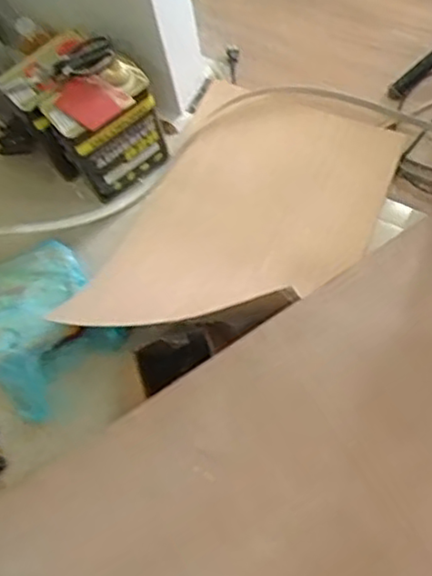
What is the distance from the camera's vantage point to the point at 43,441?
1117 mm

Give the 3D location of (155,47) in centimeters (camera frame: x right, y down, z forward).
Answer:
(-10.6, -43.3, 114.9)

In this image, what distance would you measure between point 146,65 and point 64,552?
792 millimetres

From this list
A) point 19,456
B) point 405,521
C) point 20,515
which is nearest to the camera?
point 405,521

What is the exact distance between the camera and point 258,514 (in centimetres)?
72.6

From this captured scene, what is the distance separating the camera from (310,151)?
122.5 cm

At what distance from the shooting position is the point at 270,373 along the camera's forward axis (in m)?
0.73

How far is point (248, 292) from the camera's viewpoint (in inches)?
45.45

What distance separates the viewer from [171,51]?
1186mm

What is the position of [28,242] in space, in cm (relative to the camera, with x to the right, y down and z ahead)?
(-34.9, -9.2, 127.6)

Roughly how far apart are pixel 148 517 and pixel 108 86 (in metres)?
0.65

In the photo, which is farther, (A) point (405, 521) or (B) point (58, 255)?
(B) point (58, 255)

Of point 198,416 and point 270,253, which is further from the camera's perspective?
point 270,253

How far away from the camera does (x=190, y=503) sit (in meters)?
0.74

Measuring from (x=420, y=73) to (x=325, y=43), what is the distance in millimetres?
267

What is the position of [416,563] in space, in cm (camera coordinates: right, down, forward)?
(21.2, 28.5, 68.5)

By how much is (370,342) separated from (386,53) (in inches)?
36.46

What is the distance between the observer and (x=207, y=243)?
1.17 metres

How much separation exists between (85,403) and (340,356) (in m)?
0.56

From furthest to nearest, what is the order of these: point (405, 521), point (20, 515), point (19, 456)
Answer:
point (19, 456), point (20, 515), point (405, 521)

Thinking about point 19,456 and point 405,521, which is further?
point 19,456

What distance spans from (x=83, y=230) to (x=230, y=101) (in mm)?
388

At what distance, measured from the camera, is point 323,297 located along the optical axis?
2.390 feet
